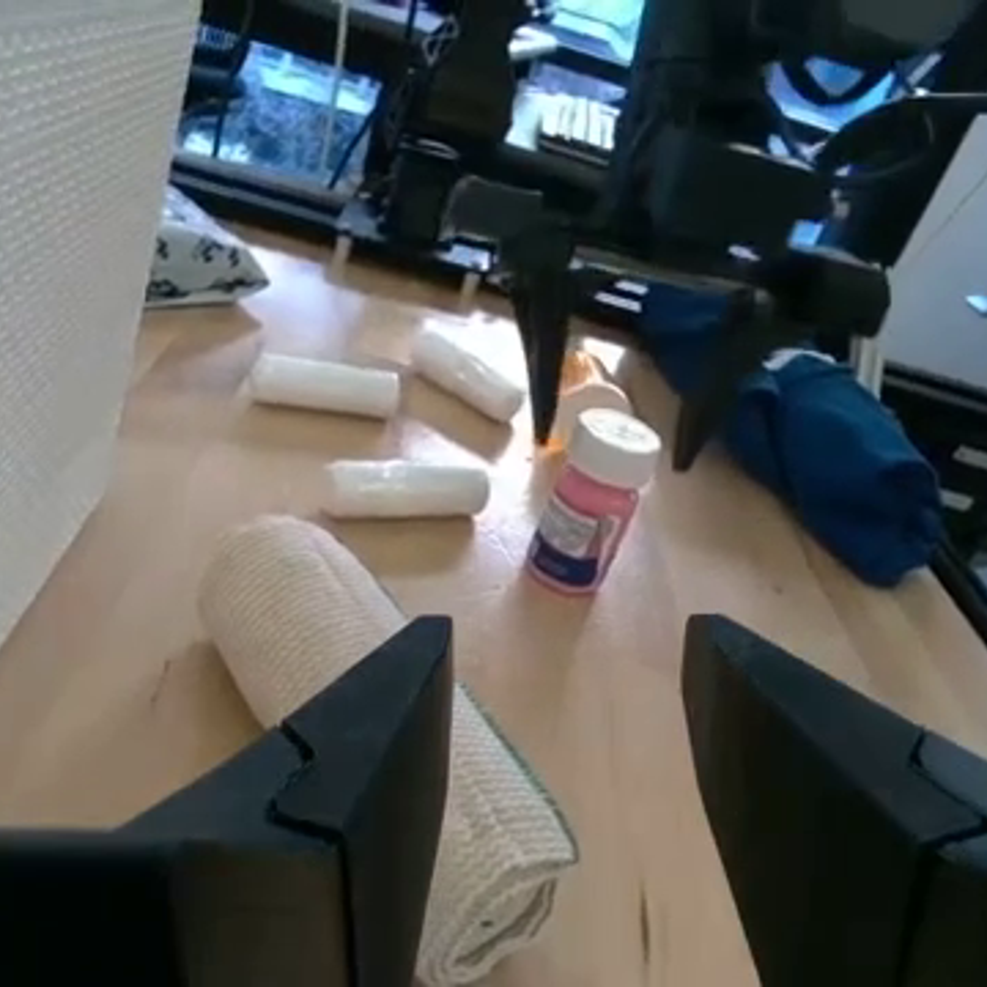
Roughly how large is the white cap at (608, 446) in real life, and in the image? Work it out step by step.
True size ≈ 3.7 cm
Edges: (575, 435), (655, 462)
Size in pixels = √((655 - 575)² + (462 - 435)²) = 84 px
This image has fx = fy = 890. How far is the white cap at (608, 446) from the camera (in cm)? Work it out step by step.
Depth = focal length · true size / size in pixels = 890 · 3.7 / 84 = 39.2 cm
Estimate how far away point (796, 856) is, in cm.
7.4
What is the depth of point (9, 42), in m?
0.174
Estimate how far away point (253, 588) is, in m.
0.298
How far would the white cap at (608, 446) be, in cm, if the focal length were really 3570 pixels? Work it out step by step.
Depth = focal length · true size / size in pixels = 3570 · 3.7 / 84 = 157.2 cm
